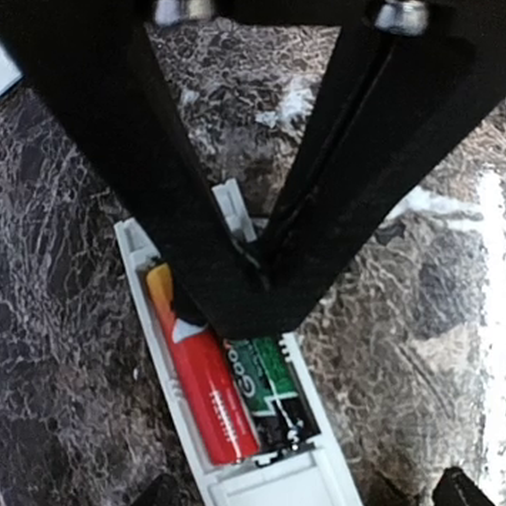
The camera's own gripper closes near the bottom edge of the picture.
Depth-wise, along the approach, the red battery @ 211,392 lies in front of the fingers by 8 mm.
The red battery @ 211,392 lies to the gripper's left.
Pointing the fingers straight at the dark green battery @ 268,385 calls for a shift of 8 mm to the left and 24 mm up.
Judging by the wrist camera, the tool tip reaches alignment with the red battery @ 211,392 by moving up.
